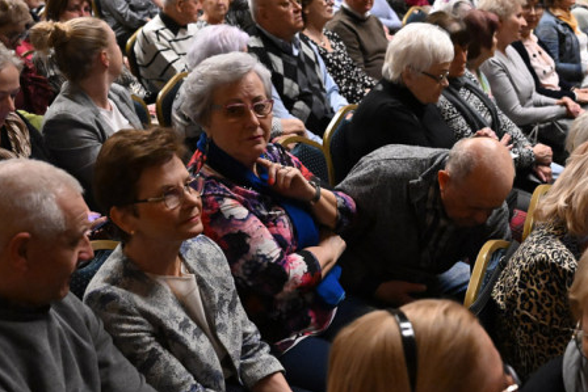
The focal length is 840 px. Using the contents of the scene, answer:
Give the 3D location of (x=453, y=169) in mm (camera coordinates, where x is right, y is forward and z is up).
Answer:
(457, 2357, 75)

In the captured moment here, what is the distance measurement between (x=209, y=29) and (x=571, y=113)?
2.06 meters

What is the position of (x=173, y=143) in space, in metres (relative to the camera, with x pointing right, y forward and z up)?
(-0.27, 2.00, 0.12)

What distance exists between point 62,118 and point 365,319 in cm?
236

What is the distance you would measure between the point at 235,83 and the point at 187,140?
0.77 meters

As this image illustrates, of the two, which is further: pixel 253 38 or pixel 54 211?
pixel 253 38

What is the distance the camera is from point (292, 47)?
4161 millimetres

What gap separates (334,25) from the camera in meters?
4.90

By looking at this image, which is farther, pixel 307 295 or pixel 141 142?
pixel 307 295

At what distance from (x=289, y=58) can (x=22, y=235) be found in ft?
8.85

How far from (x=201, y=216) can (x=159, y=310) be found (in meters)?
0.36

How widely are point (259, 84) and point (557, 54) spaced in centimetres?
324

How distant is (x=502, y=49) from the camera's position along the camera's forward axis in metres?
4.28

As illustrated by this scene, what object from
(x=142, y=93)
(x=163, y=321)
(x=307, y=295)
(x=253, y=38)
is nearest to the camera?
(x=163, y=321)

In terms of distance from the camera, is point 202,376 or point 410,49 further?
point 410,49

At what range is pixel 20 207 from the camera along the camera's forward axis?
1.59 metres

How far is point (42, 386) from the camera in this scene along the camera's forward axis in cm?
159

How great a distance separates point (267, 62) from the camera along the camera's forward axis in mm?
4074

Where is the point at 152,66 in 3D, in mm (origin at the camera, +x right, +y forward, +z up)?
(-782, 4895, 734)

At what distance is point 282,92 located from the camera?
13.5 ft

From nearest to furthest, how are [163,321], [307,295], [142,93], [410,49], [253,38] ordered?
[163,321] < [307,295] < [410,49] < [253,38] < [142,93]

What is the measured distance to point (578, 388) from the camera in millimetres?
1479

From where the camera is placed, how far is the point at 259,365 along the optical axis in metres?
2.07
